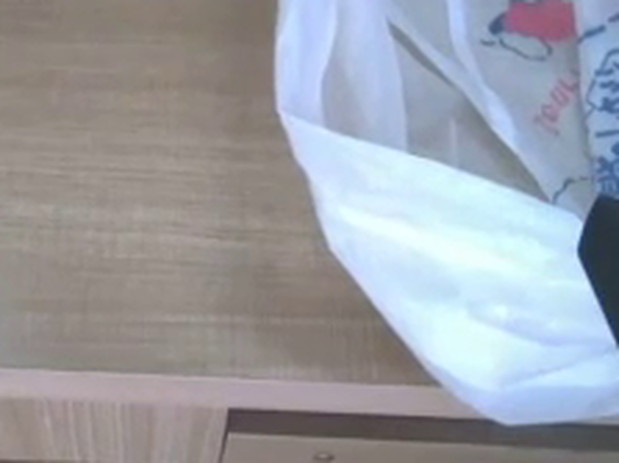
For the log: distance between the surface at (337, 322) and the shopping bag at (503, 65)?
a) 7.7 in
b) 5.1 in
a
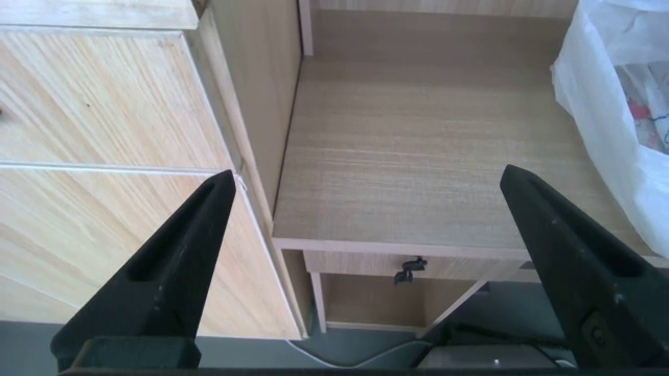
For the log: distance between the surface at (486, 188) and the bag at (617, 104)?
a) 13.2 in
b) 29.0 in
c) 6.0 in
c
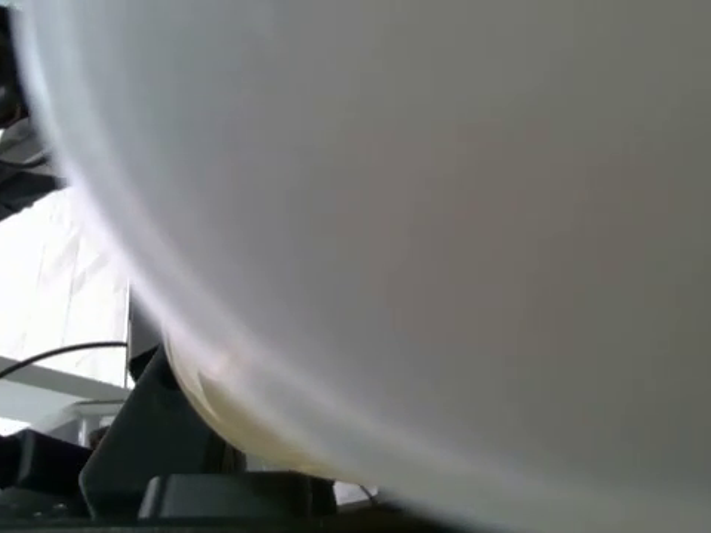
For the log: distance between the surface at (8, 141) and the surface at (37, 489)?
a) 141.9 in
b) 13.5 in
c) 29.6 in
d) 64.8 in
b
